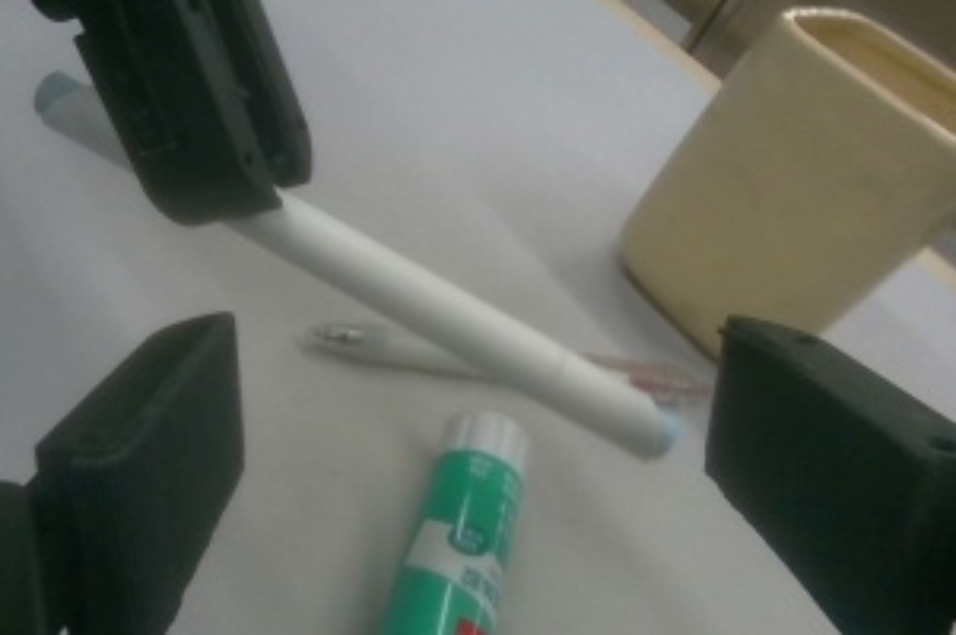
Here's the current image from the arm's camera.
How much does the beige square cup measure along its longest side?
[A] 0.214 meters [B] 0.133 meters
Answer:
B
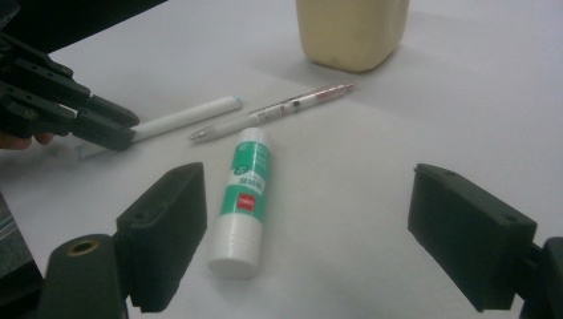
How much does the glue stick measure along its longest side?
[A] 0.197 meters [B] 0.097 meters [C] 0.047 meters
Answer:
B
